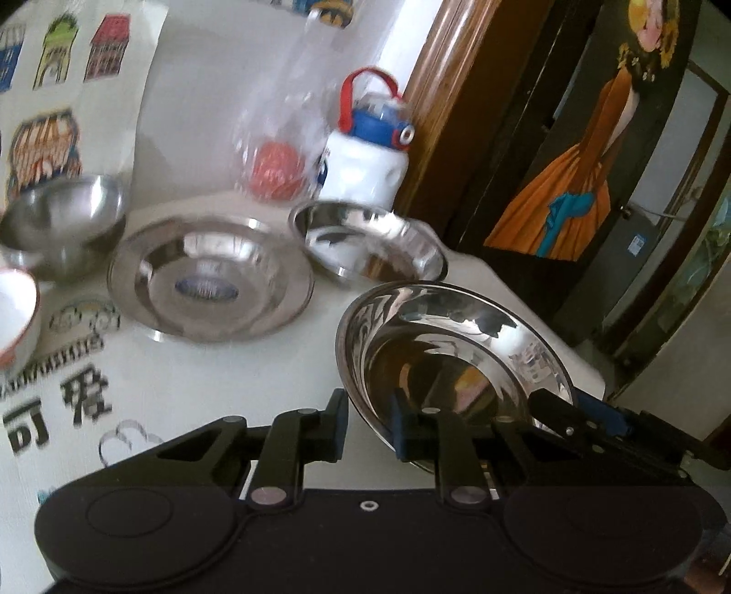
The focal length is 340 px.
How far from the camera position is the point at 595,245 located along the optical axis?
42.89 inches

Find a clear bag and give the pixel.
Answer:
(274, 169)

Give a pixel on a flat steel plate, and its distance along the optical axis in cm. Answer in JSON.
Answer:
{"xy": [210, 283], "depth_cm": 25.0}

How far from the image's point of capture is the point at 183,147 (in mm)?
296

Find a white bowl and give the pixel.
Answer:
(14, 315)

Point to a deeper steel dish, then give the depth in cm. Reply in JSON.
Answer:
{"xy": [370, 247], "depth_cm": 35.7}

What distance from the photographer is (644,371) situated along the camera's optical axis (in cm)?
110.5

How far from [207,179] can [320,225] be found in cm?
15.2

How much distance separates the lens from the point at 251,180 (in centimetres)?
35.3

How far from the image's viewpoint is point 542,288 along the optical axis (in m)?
1.112

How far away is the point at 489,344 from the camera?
24.6cm

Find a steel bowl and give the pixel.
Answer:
(64, 229)

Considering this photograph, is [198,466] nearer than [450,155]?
Yes

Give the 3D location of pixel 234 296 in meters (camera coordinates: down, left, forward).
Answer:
(-0.014, 0.103, 0.249)

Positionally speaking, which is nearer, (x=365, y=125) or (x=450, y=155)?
(x=365, y=125)

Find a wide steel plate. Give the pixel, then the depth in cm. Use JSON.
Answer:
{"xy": [457, 347], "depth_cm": 24.3}

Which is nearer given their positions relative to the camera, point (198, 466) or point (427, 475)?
point (198, 466)

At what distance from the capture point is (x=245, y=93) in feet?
1.011

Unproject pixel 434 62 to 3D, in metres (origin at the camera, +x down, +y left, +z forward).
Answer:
(-0.349, -0.091, 0.372)

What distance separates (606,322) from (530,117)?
1882 mm

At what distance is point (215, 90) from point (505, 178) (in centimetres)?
58.4

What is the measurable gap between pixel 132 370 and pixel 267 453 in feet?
0.497

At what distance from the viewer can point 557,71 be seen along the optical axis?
18.88 inches
